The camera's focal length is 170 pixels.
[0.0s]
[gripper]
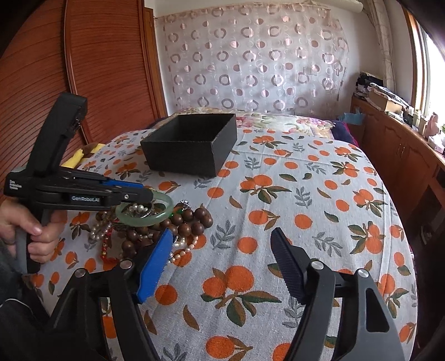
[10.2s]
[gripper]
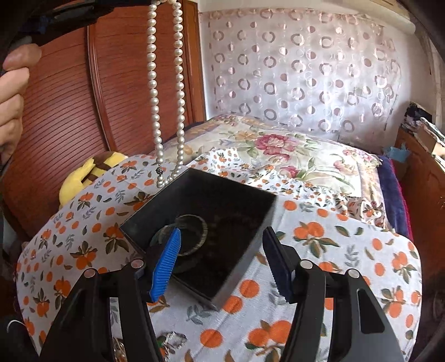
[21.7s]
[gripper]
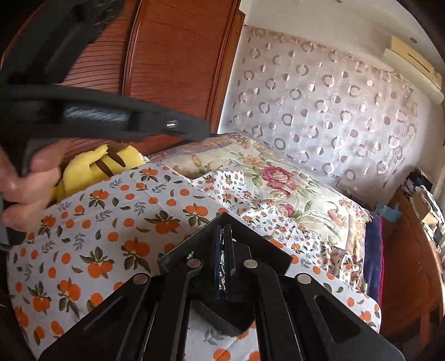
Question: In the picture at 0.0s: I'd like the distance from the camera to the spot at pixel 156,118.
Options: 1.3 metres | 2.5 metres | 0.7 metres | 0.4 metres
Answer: 1.3 metres

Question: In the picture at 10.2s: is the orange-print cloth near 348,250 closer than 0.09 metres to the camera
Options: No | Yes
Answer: No

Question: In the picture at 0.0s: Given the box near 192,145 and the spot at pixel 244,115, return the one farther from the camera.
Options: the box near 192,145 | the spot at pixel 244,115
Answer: the spot at pixel 244,115

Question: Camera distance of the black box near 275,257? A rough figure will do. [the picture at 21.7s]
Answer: 0.2 metres

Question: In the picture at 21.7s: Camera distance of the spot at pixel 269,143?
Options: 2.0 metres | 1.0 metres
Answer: 2.0 metres

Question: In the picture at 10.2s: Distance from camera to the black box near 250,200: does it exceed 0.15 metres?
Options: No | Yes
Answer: Yes

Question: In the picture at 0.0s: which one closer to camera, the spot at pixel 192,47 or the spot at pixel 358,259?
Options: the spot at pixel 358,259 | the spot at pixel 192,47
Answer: the spot at pixel 358,259

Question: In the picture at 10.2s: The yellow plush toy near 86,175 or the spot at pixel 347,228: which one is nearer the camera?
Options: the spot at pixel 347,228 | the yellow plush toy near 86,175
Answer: the spot at pixel 347,228

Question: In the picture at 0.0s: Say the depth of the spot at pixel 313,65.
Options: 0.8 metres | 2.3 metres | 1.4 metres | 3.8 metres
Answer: 1.4 metres

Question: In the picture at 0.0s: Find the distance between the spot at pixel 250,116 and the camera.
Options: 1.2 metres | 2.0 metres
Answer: 1.2 metres

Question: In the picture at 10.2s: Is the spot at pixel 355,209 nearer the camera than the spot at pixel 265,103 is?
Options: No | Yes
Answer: Yes

